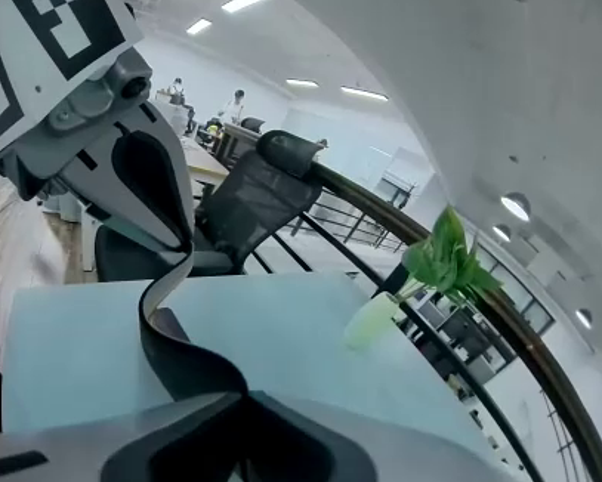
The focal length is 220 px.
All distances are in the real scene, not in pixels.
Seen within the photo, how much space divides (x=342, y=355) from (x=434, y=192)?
5.61m

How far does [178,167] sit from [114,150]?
0.161ft

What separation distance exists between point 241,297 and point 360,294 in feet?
1.26

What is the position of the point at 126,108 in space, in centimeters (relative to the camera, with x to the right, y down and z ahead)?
(-10.0, -8.9, 10.5)

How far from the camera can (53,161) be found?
69mm

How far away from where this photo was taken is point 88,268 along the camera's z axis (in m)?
0.94

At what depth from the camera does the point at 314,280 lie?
0.56 m

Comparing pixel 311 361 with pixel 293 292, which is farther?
pixel 293 292

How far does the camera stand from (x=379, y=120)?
15.970 ft

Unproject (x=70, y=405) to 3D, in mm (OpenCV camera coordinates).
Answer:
(-199, 141, 94)

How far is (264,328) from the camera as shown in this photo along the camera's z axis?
0.33 meters

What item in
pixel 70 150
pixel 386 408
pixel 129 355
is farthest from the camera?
pixel 386 408

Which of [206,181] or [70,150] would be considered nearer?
[70,150]

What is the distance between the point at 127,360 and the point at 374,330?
0.40 m

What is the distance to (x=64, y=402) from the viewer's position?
0.09m

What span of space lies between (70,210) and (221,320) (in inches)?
74.95

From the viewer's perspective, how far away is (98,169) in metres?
0.09

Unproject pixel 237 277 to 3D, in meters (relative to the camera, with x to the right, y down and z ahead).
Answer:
(-0.119, 0.067, 0.406)

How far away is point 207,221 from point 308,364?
2.743 ft

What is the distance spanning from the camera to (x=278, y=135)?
38.44 inches

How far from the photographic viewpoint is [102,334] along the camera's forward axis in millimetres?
171

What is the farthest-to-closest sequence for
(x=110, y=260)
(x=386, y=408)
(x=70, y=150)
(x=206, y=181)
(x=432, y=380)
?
(x=206, y=181) → (x=110, y=260) → (x=432, y=380) → (x=386, y=408) → (x=70, y=150)

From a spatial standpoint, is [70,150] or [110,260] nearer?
[70,150]
